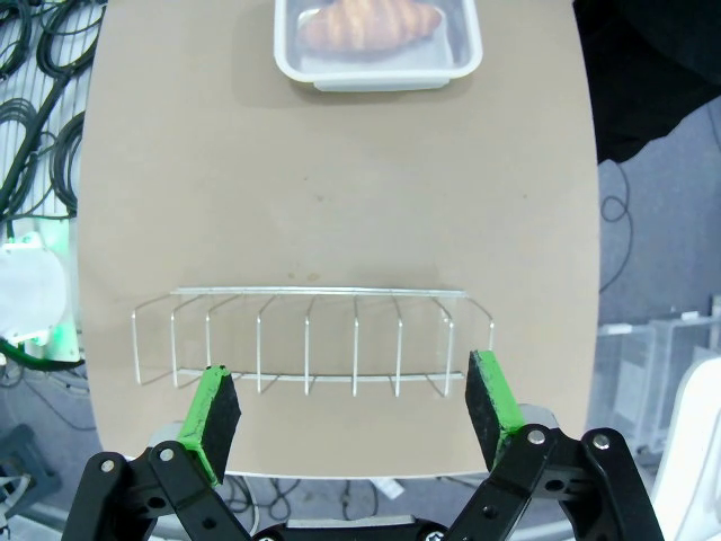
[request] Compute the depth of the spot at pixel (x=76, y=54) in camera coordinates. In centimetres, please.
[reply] 49.7 centimeters
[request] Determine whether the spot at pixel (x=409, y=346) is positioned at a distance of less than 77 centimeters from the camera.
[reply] yes
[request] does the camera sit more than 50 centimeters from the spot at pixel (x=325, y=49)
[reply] no
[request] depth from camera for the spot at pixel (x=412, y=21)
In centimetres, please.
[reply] 39.7 centimeters
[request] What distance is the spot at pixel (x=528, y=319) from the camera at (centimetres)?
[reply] 40.6 centimeters
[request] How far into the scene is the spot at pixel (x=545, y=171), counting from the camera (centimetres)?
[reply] 39.9 centimeters
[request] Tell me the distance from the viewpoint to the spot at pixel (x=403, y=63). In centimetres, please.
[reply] 39.9 centimeters
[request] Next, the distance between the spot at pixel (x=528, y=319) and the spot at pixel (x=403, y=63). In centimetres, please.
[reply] 30.3 centimeters
